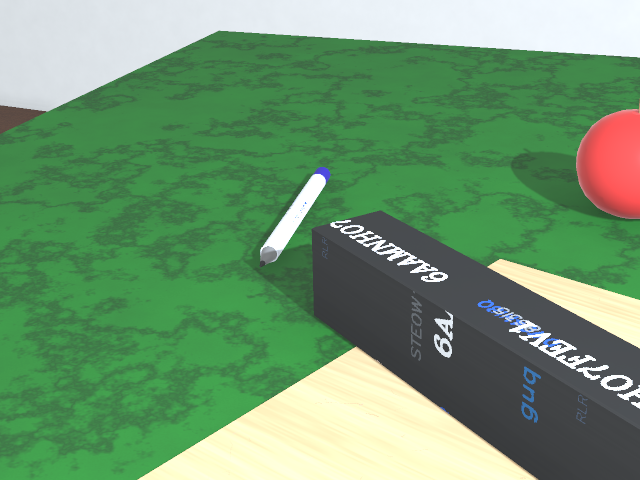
Based on this photo, what's the distance between the point at (153, 322) and the pen at pixel (293, 217)?
1) 60 mm 2) 273 mm 3) 128 mm 4) 28 mm

3)

The point at (482, 299) and the point at (223, 378): distance?
1) 122 mm 2) 193 mm 3) 77 mm

1)

What distance separates the pen at pixel (293, 217) from the camera?
1) 612 mm 2) 383 mm 3) 240 mm 4) 976 mm

1)

how far away is the point at (482, 299) from the camera in this shot
1) 424 mm 2) 105 mm 3) 211 mm 4) 53 mm

1)

Need depth of the point at (594, 428) from the camera.
1) 357 mm 2) 544 mm

1)

Compute the depth of the point at (153, 322) in camera coordinates.
1) 340 mm 2) 516 mm 3) 224 mm 4) 783 mm

2)

Calculate the distance from the point at (594, 428) to the point at (273, 240).
1) 1224 mm 2) 564 mm 3) 260 mm 4) 120 mm

3)

Which of these two is further from the camera: the point at (223, 378), the point at (350, 6)?
1) the point at (223, 378) 2) the point at (350, 6)

2)

